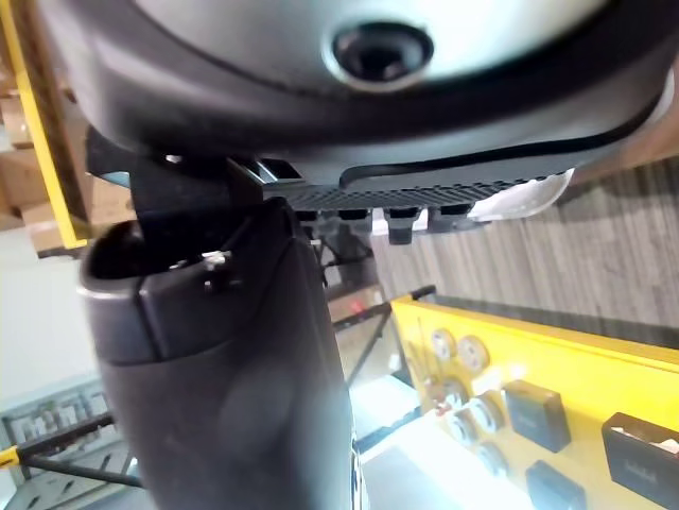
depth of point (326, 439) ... 7 cm
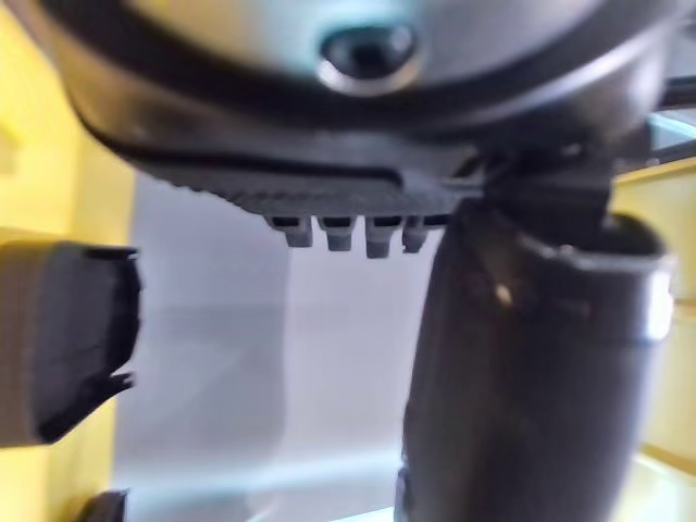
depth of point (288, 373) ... 63 cm
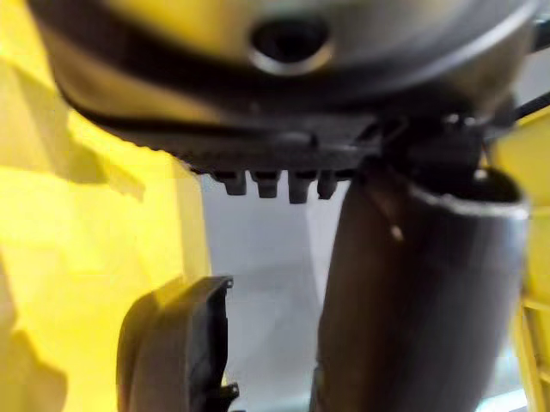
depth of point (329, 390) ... 8 cm
